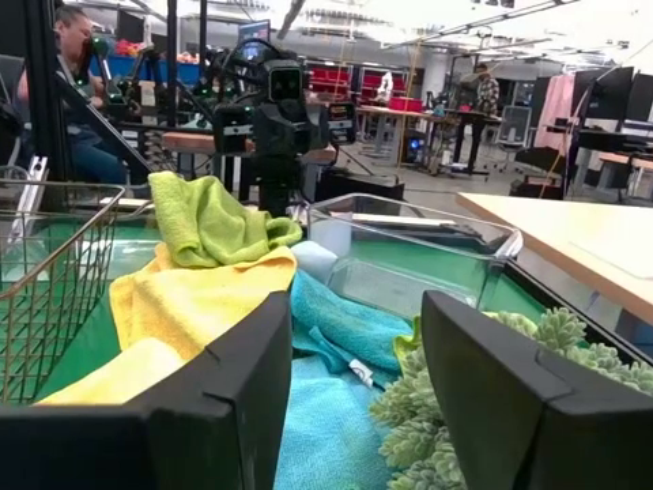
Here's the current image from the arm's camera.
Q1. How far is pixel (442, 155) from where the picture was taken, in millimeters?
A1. about 5118 mm

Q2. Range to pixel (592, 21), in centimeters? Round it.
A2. about 460 cm

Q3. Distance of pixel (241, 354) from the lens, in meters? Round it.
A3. about 0.07 m

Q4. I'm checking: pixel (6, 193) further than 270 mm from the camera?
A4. yes

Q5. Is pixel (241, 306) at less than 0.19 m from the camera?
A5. no

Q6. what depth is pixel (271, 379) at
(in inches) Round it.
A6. about 3 in

